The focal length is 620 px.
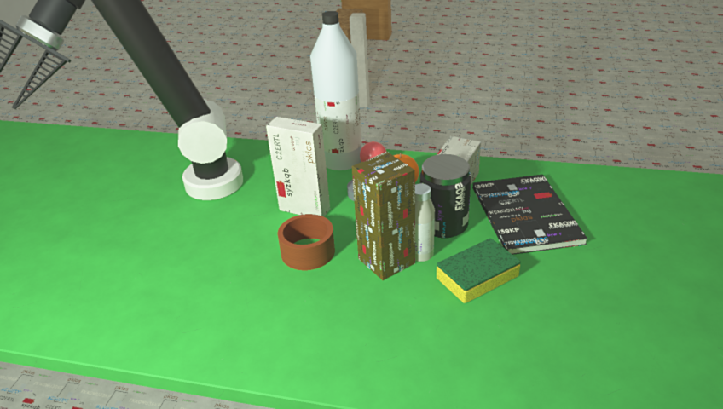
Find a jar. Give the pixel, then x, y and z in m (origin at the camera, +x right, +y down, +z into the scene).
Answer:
[448,192], at (0.144, -0.019, 1.026)

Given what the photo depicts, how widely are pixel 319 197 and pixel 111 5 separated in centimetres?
46.2

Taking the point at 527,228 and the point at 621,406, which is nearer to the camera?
the point at 621,406

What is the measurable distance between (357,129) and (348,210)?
181mm

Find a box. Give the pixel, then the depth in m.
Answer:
(384, 214), 0.936 m

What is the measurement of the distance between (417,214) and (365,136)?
199.1cm

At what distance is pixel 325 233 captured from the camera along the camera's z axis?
108.2cm

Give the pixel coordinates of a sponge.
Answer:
(477, 270)

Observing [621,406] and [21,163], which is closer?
[621,406]

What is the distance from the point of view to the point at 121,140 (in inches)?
56.62

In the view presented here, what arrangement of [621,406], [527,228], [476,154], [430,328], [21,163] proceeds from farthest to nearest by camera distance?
[21,163] > [476,154] > [527,228] > [430,328] > [621,406]

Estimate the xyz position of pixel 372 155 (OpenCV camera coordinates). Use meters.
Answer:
(0.021, -0.098, 1.244)

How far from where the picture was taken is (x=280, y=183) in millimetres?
1140

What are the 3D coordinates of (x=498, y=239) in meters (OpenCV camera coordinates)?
(0.236, 0.061, 1.078)

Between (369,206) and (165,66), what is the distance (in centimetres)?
44.5

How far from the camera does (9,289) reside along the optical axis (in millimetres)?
1039

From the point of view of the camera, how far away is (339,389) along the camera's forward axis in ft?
2.754

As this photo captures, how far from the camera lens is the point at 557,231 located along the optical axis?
1.067 m

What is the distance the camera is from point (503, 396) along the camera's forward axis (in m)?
0.817

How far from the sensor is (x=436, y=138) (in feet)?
9.524

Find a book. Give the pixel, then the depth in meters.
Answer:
(528, 215), 1.108 meters
